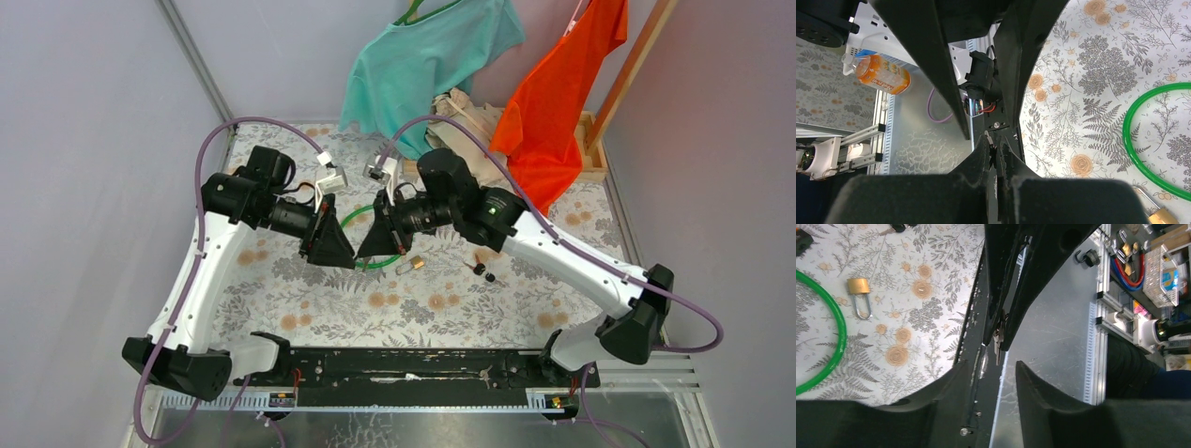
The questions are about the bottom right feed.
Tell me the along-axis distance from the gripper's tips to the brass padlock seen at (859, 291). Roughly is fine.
21 centimetres.
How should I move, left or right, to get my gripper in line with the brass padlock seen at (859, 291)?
Left.
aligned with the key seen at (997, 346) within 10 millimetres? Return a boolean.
False
